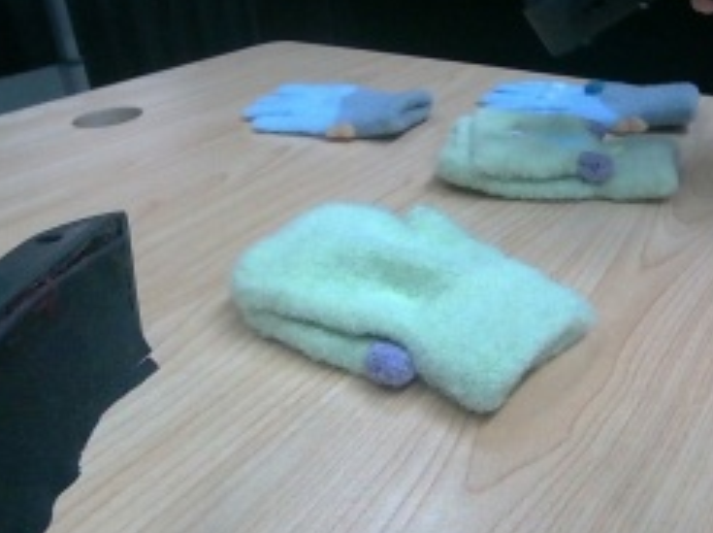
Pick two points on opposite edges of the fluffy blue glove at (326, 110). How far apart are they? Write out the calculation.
Real size ≈ 12.9 cm
Edge pixels: (245, 110), (429, 110)
Size in the image = 429 − 245 = 184 px
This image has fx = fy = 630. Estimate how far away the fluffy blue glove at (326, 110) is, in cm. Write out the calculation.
Depth = focal length × real size / size in the image = 630 × 12.9 / 184 = 44.2 cm
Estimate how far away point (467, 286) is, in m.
0.21
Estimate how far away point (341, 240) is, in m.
0.23
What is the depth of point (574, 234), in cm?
27.1
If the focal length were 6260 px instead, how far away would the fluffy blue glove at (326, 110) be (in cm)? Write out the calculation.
Depth = focal length × real size / size in the image = 6260 × 12.9 / 184 = 438.9 cm
